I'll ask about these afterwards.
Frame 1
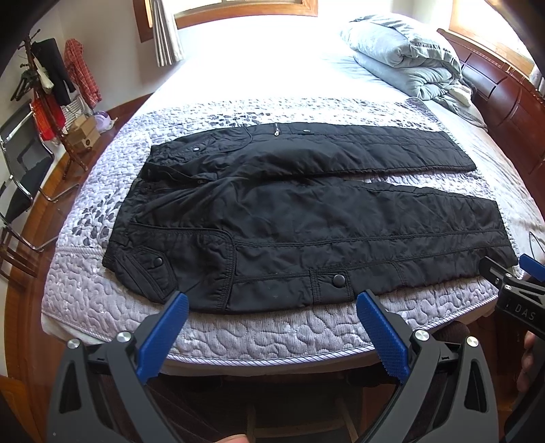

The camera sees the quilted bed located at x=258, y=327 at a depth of 21.3 cm.
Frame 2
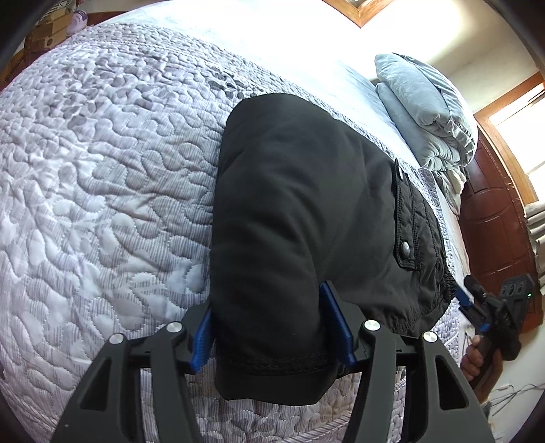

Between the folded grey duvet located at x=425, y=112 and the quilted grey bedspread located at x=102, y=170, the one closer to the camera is the quilted grey bedspread.
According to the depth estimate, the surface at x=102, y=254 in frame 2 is 10.6 cm from the camera.
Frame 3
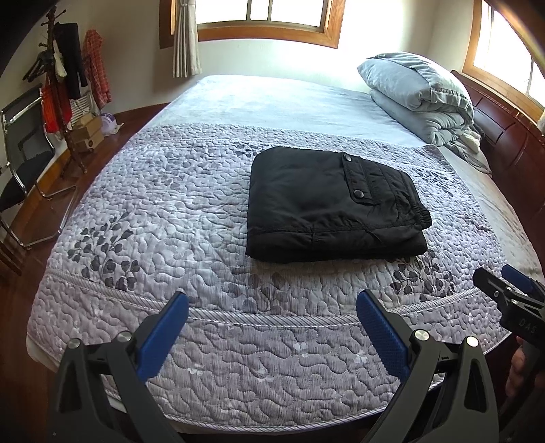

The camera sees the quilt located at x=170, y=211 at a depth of 36.5 cm.
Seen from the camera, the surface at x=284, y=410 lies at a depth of 18.6 cm.
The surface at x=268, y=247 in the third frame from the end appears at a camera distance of 26.6 cm.
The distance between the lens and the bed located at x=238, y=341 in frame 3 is 24.3 cm.
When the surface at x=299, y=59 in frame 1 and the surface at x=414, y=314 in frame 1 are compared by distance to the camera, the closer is the surface at x=414, y=314 in frame 1.
